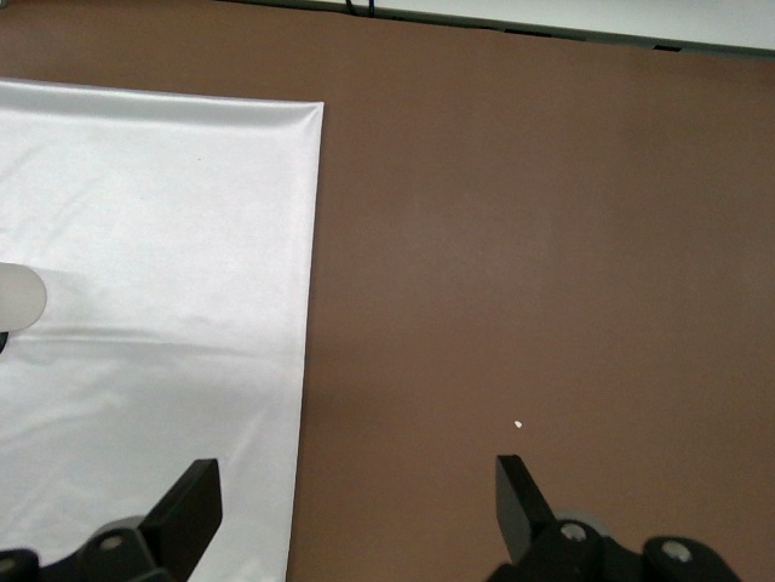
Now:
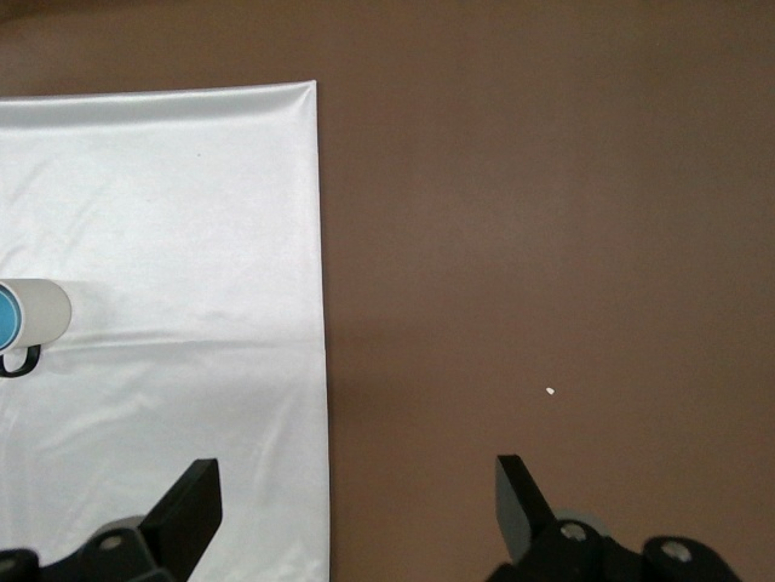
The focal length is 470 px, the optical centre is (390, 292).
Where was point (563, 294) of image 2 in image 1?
[538, 332]
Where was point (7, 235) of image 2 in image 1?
out of view
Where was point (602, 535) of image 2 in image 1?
on the gripper
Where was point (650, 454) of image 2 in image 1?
[606, 492]
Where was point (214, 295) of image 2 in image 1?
[198, 299]
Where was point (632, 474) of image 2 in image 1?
[588, 511]
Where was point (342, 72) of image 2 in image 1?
[349, 97]
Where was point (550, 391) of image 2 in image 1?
[518, 424]
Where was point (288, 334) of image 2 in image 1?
[269, 345]
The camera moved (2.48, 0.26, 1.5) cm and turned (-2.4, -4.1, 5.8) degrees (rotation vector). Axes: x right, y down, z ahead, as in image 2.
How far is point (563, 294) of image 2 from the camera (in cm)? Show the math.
In image 1: (538, 332)
Lens distortion: small
Corrected for the turn = (538, 332) rotated by (2.4, 4.1, -5.8) degrees = (578, 296)
Shift in x = 578 - 563 = 15 px
Pixels from centre = 578 - 390 = 188 px
Depth = (focal length * move right - pixels from centre * move ahead) / shift = (470 * 2.48 - 188 * 1.5) / 15 = (1165.6 - 282) / 15 = 883.6 / 15 = 58.9 cm
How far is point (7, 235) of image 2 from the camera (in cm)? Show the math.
In image 1: out of view, so can't triangulate
Depth: about 62.7 cm
